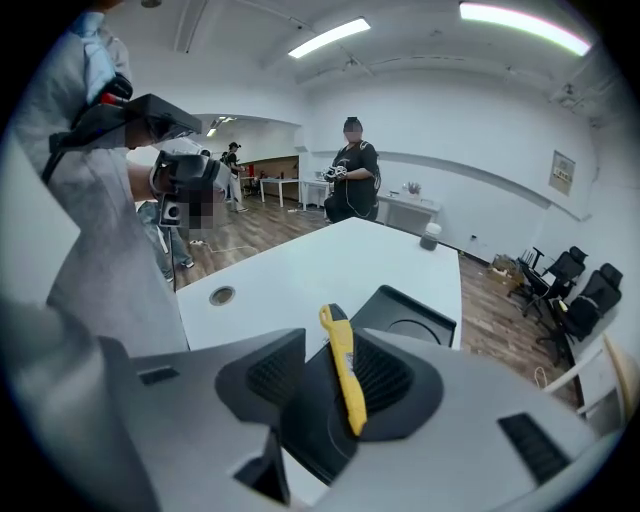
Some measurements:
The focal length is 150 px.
* **distant one of the surface at (383, 136), the surface at (424, 149):** The surface at (383, 136)
* **front-most of the surface at (244, 146), the surface at (278, 241):** The surface at (278, 241)
* **the surface at (424, 144) compared to the surface at (382, 161), nearer:** The surface at (424, 144)
* **Euclidean distance the surface at (434, 141) to the surface at (424, 144):** 18 cm
* **the surface at (434, 141) depth:** 178 cm
